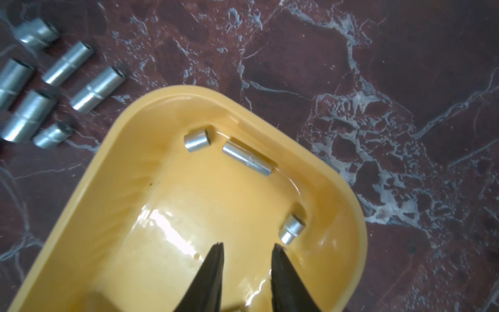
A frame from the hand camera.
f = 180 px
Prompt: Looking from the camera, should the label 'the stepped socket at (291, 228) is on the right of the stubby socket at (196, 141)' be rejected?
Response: no

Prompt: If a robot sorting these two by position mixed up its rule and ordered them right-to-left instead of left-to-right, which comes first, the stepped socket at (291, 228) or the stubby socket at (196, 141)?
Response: the stepped socket

